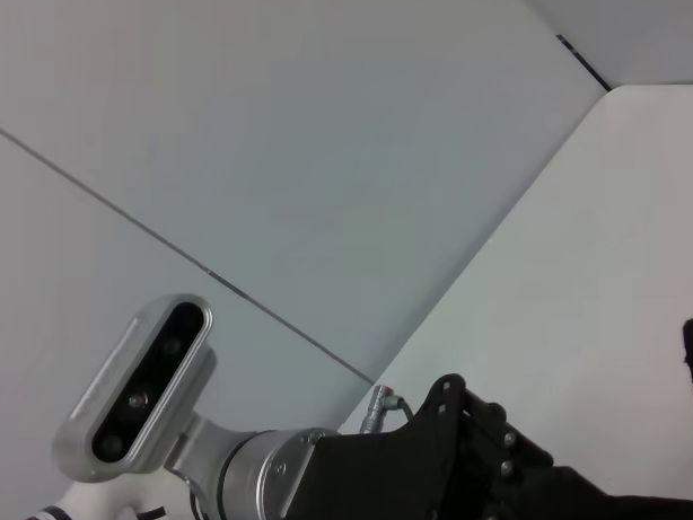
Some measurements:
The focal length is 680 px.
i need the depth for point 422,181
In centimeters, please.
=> About 70.8 cm.
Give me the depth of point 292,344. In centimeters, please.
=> About 70.3 cm.
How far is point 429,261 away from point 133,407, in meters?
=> About 0.492 m.
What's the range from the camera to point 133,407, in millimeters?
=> About 272 mm.
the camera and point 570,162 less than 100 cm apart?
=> Yes.
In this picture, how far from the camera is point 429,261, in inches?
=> About 28.7 in.
